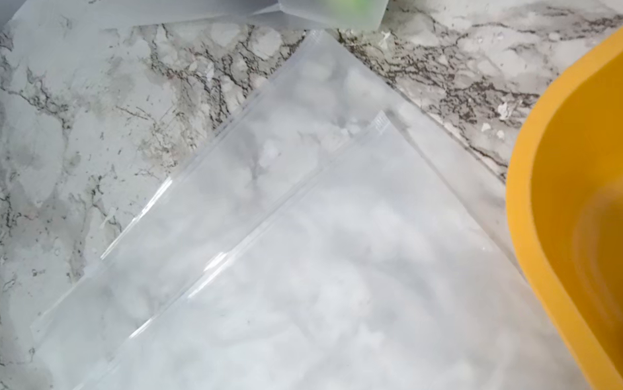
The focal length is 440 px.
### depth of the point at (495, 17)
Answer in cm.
23.7 centimetres

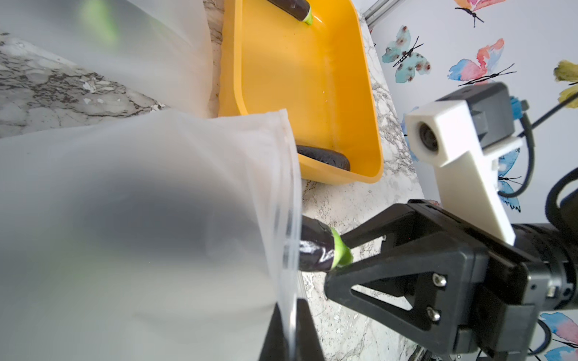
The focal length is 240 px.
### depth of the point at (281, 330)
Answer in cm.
8.0 centimetres

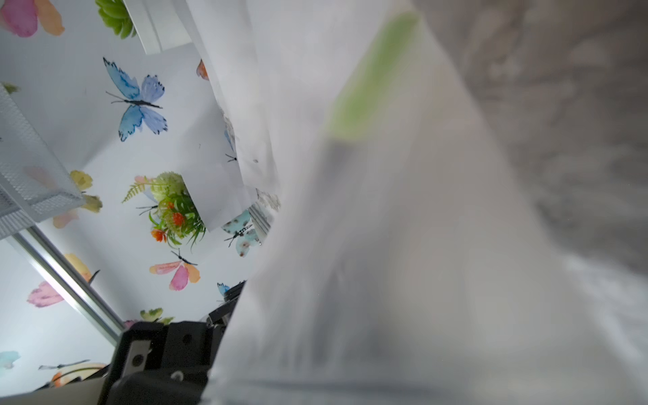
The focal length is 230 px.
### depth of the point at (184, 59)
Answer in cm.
47.8 centimetres

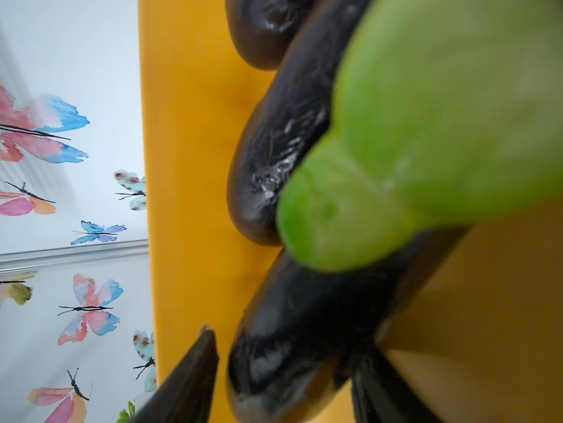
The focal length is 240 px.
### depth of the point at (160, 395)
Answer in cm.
6.3 centimetres

